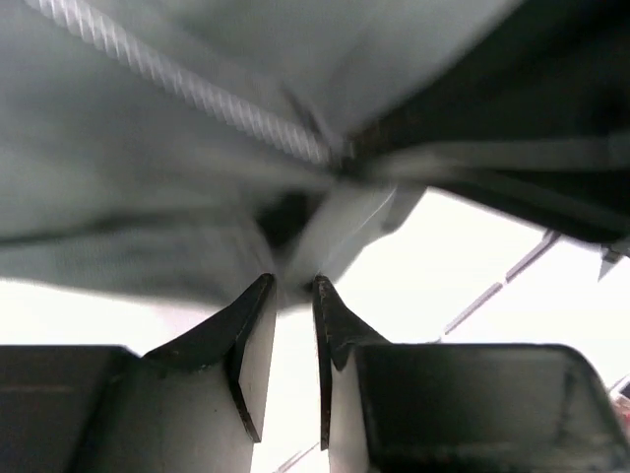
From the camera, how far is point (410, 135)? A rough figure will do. 10 centimetres
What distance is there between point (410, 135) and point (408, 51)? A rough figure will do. 10 centimetres
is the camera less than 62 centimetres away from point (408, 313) yes
